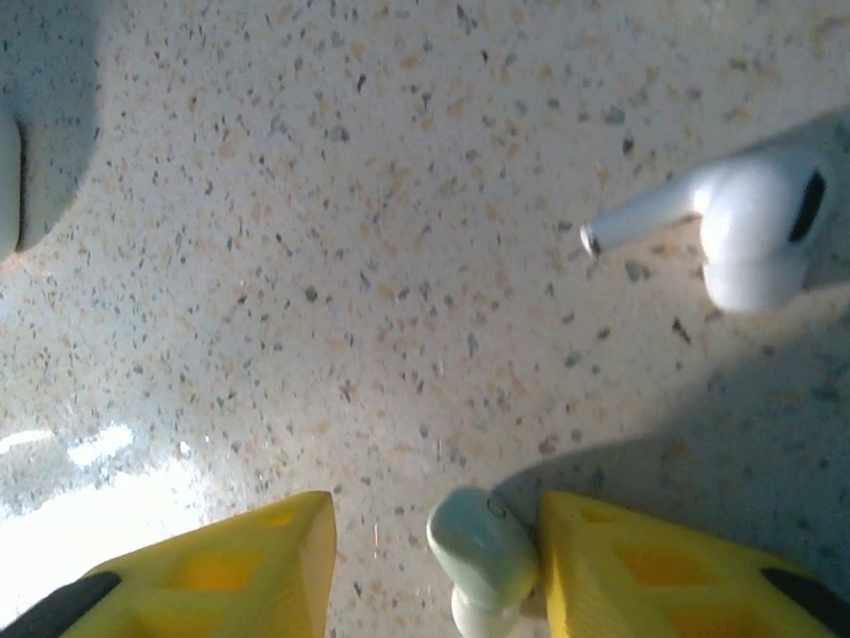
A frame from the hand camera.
The smooth white earbud at <765, 202> is located 7.1 centimetres from the end effector's fingertips.
The alignment correction needed for the tiny pale rounded plastic earbud at <480, 544> in the end effector's frame is 0.8 centimetres to the right and 0.0 centimetres down.
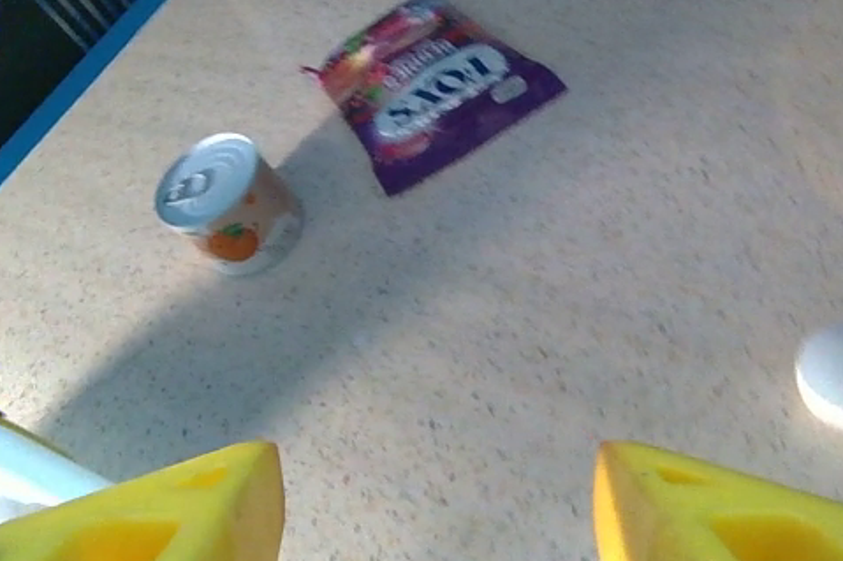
The small can at <219, 196> is located 35.7 centimetres from the end effector's fingertips.
